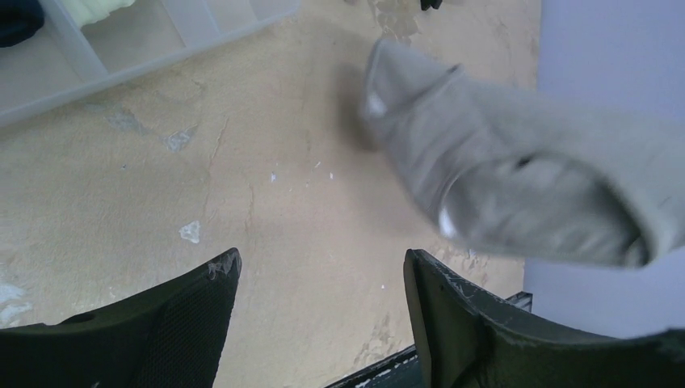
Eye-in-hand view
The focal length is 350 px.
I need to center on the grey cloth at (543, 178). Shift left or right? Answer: right
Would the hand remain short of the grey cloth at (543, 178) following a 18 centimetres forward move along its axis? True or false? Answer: False.
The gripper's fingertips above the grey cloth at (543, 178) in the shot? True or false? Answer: False.
